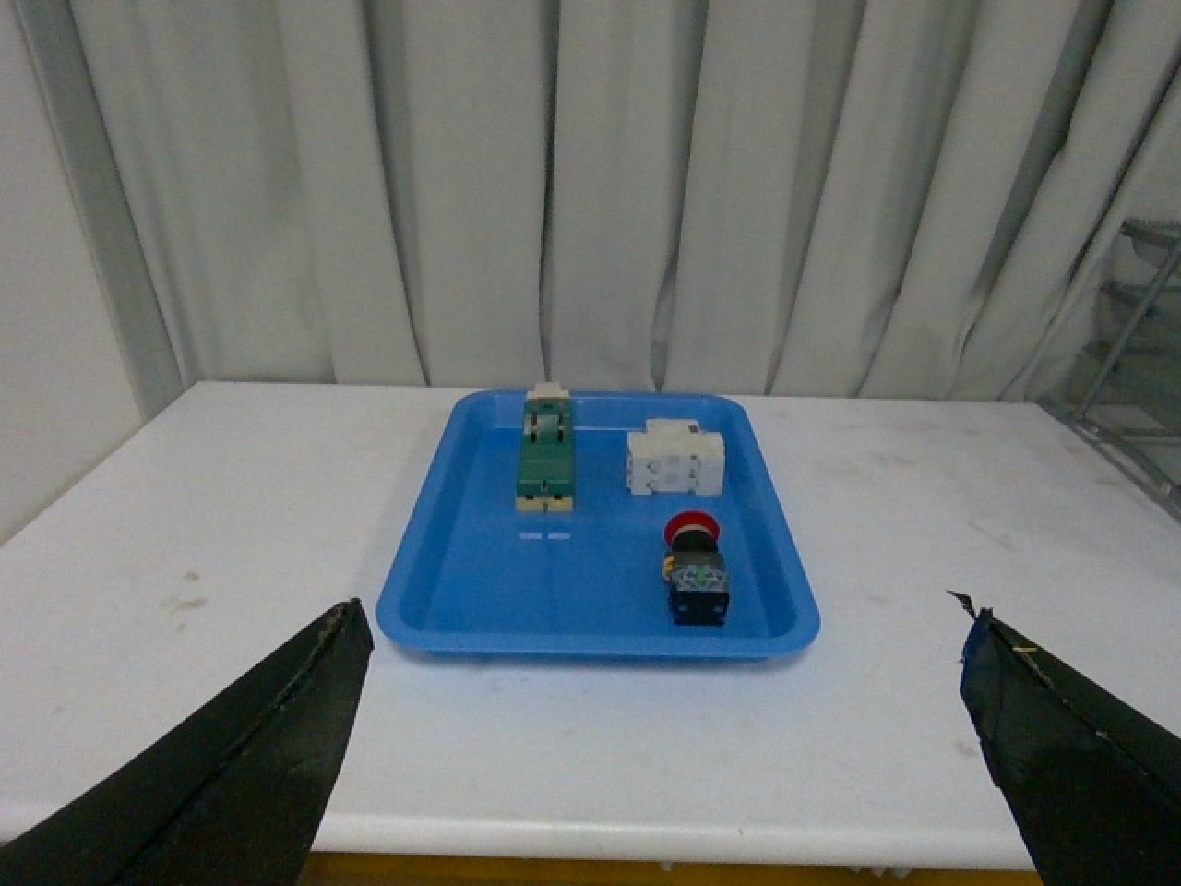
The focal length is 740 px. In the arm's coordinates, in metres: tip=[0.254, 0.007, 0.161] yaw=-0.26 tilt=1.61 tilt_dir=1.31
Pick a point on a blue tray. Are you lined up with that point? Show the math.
Blue tray: at (489, 580)
Spot straight below the gripper: below the picture
Offset right in the picture: about -0.072 m
Offset up in the picture: about 0.328 m
Picture right, in the arm's axes = (cos(yaw), sin(yaw)) = (cos(-0.26), sin(-0.26)) = (0.966, -0.257)
Picture up, in the arm's axes = (-sin(yaw), cos(yaw)) = (0.257, 0.966)
Move = offset right * picture right + offset up * picture up = -0.072 * (0.966, -0.257) + 0.328 * (0.257, 0.966) = (0.015, 0.335) m
New position = tip + move = (0.254, 0.007) + (0.015, 0.335) = (0.269, 0.342) m
Distance to move = sqrt(0.015^2 + 0.335^2) = 0.335 m
Lined up (within 0.02 m)? 0.335 >= 0.02, so no
